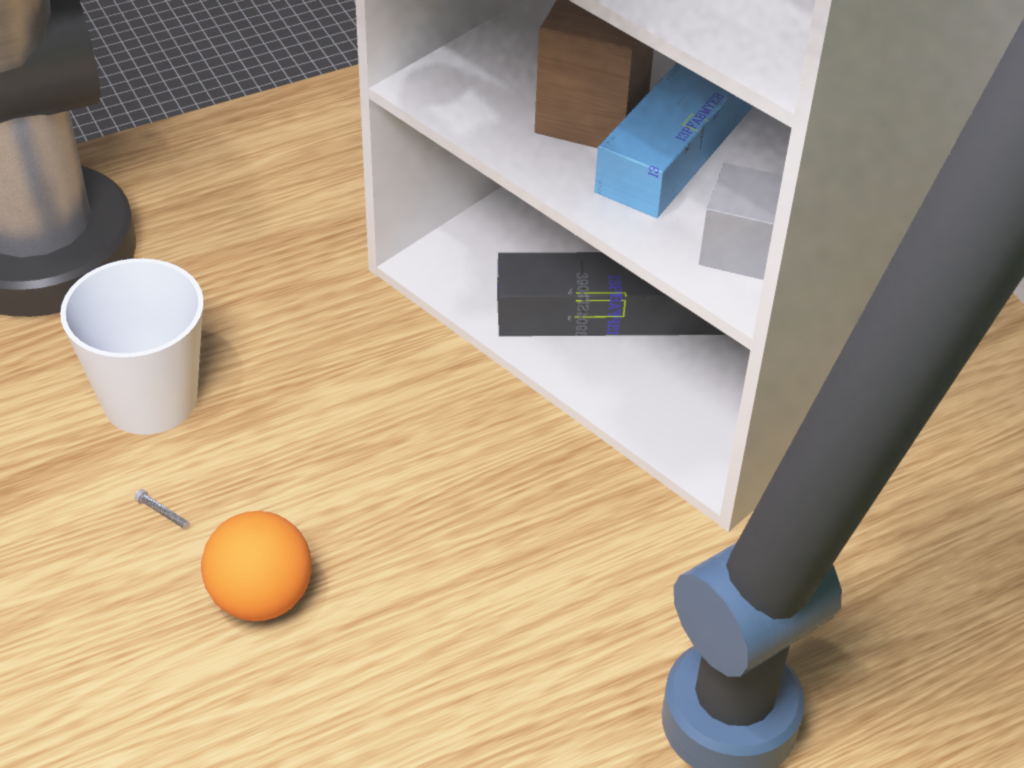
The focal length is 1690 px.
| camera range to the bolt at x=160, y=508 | 109 centimeters |
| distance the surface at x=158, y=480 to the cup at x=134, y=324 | 12 centimeters |
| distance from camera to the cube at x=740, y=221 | 99 centimeters |
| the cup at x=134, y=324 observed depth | 116 centimeters |
